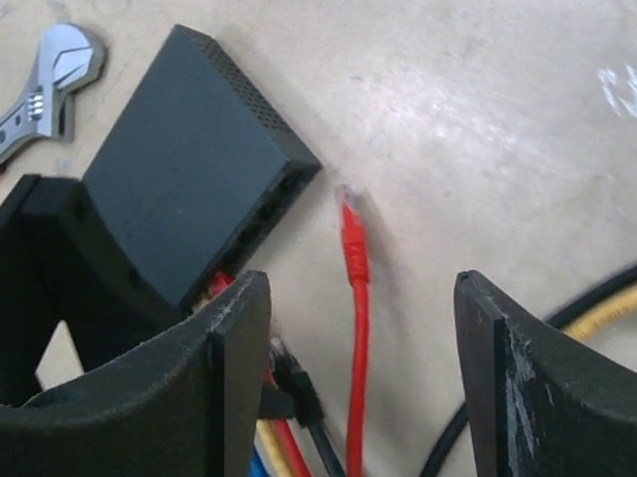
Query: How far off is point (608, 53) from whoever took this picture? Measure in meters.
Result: Roughly 0.201 meters.
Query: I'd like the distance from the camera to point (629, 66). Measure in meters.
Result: Roughly 0.197 meters.
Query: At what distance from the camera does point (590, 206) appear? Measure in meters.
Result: Roughly 0.205 meters.
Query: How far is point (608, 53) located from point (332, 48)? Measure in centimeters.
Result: Roughly 11.8 centimeters.
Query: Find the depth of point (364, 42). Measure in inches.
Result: Roughly 10.2 inches.
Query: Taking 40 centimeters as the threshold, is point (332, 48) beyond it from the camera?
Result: No.
